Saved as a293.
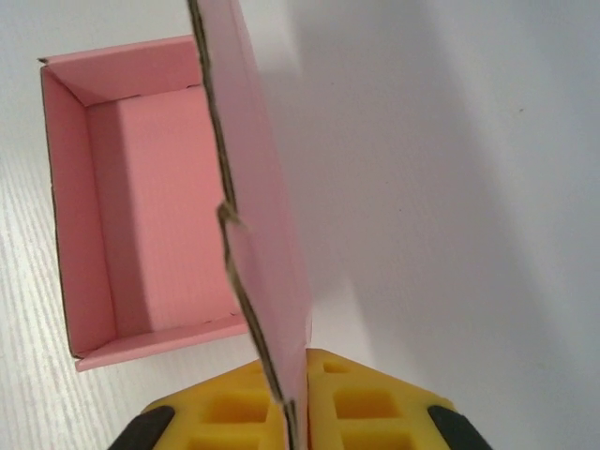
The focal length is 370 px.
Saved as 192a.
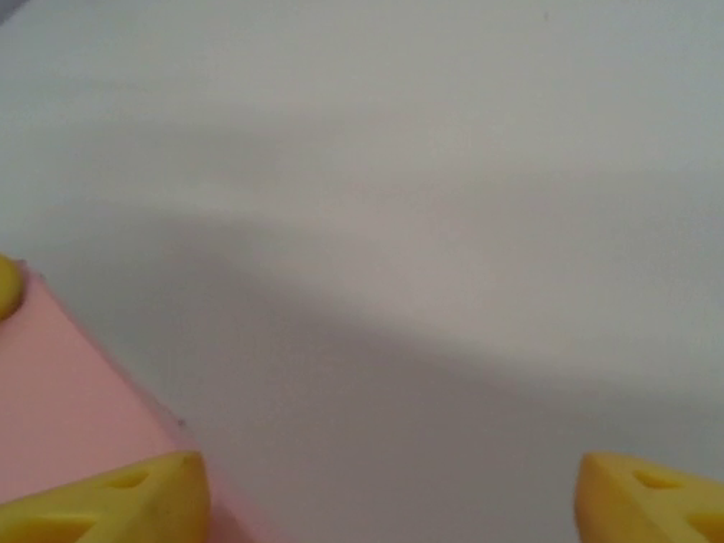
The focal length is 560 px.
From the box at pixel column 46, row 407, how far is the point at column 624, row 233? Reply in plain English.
Approximately 8 inches.
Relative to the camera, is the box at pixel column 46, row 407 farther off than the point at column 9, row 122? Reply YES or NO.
NO
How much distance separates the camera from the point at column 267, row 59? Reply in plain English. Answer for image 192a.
Roughly 15 inches.
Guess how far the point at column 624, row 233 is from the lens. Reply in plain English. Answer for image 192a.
8 inches.
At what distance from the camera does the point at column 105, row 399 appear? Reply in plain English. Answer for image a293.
Depth: 7 inches.
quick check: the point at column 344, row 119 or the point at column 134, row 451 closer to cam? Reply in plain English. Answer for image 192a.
The point at column 134, row 451 is in front.
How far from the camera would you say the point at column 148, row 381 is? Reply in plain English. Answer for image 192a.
Depth: 10 inches.
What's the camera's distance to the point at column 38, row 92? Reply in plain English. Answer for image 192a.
That's 19 inches.
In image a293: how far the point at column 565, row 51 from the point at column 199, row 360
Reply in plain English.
Straight line: 12 inches.
